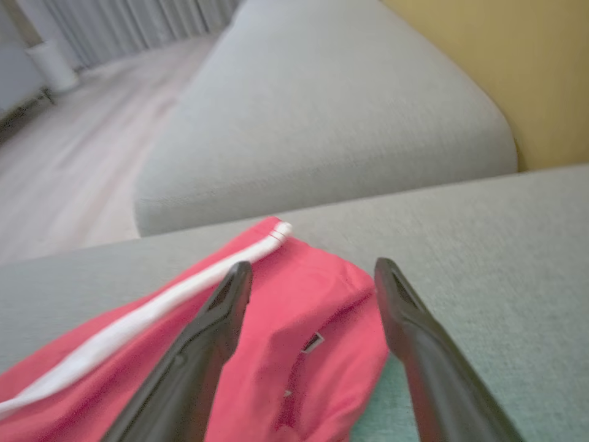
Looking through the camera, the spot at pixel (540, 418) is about 11.7 cm away.
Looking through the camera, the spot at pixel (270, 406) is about 12.8 cm away.
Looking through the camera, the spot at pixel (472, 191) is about 24.8 cm away.
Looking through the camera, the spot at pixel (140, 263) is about 27.2 cm away.
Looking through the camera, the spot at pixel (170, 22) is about 308.7 cm away.
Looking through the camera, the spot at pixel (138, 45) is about 321.3 cm away.
